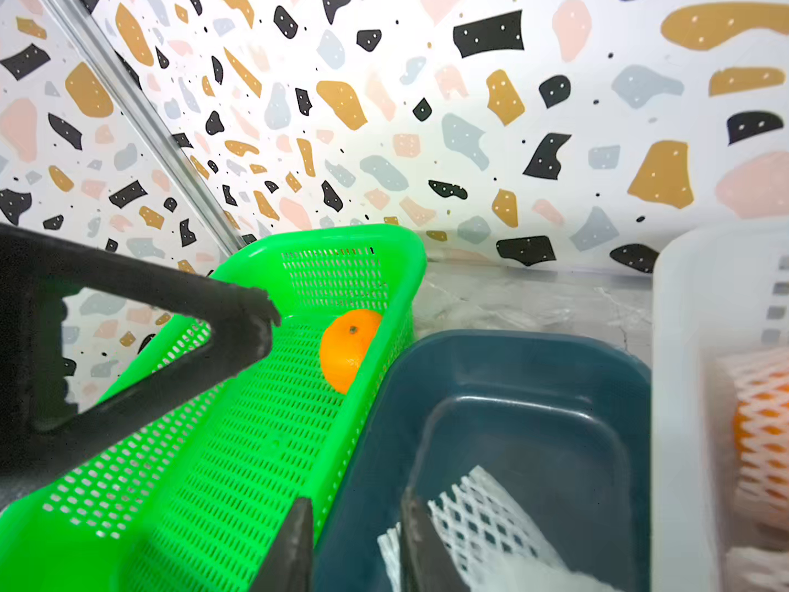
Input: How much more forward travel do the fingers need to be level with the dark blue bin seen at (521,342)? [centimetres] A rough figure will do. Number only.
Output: 15
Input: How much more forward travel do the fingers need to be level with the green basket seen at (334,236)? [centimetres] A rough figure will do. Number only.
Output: 30
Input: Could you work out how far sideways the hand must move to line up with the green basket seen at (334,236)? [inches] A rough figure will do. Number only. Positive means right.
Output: -1
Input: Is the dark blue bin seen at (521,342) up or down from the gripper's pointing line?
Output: down
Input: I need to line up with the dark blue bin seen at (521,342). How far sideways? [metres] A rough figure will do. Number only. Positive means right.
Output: +0.11
